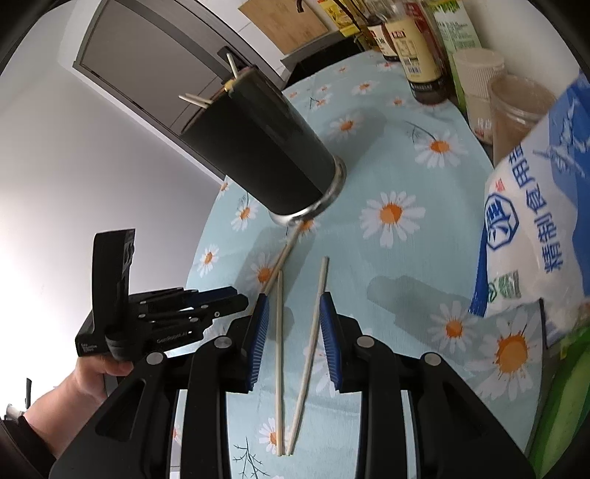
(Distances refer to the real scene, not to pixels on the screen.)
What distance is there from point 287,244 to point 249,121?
0.141m

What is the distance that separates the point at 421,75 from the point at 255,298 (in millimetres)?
346

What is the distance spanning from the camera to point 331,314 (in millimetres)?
100

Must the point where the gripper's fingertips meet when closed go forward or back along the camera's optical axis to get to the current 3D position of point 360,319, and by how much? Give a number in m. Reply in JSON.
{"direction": "forward", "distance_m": 0.041}

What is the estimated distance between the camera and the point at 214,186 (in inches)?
69.38

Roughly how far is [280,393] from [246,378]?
0.146m

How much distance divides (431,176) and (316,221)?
0.133 metres

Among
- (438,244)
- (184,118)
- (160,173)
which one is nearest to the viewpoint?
(438,244)

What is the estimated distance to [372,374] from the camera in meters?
0.061

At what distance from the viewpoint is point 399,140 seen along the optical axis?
22.9 cm

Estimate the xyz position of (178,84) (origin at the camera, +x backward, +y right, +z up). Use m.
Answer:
(-0.995, -0.697, 0.978)

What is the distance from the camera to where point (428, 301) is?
14.2 centimetres

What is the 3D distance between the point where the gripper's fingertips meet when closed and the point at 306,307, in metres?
0.083

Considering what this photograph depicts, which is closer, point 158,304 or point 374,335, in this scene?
point 374,335

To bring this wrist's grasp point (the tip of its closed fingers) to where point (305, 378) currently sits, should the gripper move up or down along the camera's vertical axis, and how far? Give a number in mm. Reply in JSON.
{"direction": "down", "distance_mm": 79}

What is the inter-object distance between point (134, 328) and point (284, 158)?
20.4 cm

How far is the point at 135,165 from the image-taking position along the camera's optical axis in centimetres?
121.6

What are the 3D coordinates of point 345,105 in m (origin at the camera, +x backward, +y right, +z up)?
(-0.340, 0.094, 0.247)

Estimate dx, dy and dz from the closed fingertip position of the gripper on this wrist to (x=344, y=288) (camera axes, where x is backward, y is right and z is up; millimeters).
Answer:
(-63, 45, -2)

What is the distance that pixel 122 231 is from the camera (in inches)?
5.47

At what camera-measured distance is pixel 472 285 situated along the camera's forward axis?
124 millimetres

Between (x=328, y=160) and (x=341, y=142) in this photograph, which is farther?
(x=341, y=142)

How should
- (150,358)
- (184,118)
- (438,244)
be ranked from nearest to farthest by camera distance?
(150,358)
(438,244)
(184,118)

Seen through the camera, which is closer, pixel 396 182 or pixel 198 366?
pixel 198 366

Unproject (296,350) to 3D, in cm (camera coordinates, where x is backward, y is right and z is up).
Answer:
(-19.2, 0.3, -9.7)

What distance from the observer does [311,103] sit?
427 mm

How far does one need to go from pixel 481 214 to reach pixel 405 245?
0.247 ft
